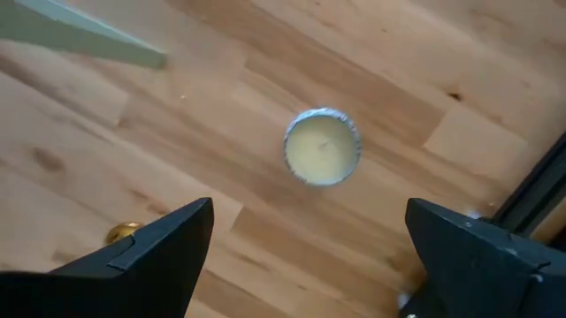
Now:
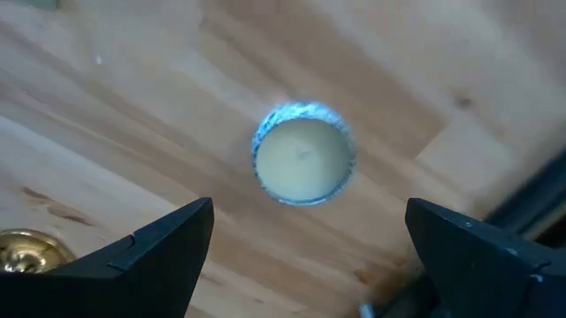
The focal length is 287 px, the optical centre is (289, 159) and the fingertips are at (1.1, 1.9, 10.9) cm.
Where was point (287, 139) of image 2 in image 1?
[305, 132]
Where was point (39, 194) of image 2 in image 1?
[143, 195]
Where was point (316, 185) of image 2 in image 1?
[334, 169]
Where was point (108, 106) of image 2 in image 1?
[187, 127]
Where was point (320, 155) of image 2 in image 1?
[335, 145]
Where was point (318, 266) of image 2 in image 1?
[352, 253]
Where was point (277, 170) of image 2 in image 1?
[302, 158]
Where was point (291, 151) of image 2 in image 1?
[312, 143]
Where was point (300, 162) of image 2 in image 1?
[320, 152]
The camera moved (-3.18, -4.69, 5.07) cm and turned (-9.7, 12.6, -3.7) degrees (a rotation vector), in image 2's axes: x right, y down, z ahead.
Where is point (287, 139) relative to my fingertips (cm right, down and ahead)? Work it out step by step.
In image 1: (305, 132)
Lens distortion: small
With the camera's turn undone = (305, 132) rotated by (9.7, -12.6, 3.7) degrees = (244, 80)
Shift in y = 80 - 139 = -59 px
Pixels from centre = 80 - 159 = -79 px
Depth = (focal length * move down - pixels from centre * move ahead) / shift = (287 * (-4.69) - (-79) * 5.07) / (-59) = (-1346.03 - (-400.53)) / (-59) = -945.5 / (-59) = 16.0 cm
Right of the camera = (x - centre x) * depth / focal length = (287 - 289) * 16.0 / 287 = -0.1 cm
Down from the camera = (y - centre y) * depth / focal length = (139 - 159) * 16.0 / 287 = -1.1 cm
Offset = (right, down, depth) - fingertips = (-0.1, -1.1, 16.0) - (1.1, 1.9, 10.9) = (-1.2, -3.0, 5.1) cm
Would the fingertips close on that exact spot? no
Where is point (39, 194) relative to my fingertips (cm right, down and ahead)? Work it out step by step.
In image 1: (143, 195)
Lens distortion: small
With the camera's turn undone = (143, 195) rotated by (9.7, -12.6, 3.7) degrees = (52, 135)
Shift in y = 135 - 194 = -59 px
Pixels from centre = 135 - 159 = -24 px
Depth = (focal length * move down - pixels from centre * move ahead) / shift = (287 * (-4.69) - (-24) * 5.07) / (-59) = (-1346.03 - (-121.68)) / (-59) = -1224.35 / (-59) = 20.8 cm
Right of the camera ~ -18.4 cm
Down from the camera ~ 2.6 cm
Offset = (right, down, depth) - fingertips = (-18.4, 2.6, 20.8) - (1.1, 1.9, 10.9) = (-19.5, 0.7, 9.9) cm
Would the fingertips close on that exact spot? no
